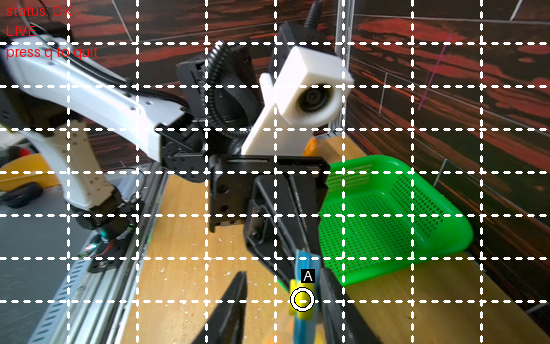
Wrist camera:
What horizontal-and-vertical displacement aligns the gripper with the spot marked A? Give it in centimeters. Right 1.1 cm, down 0.8 cm
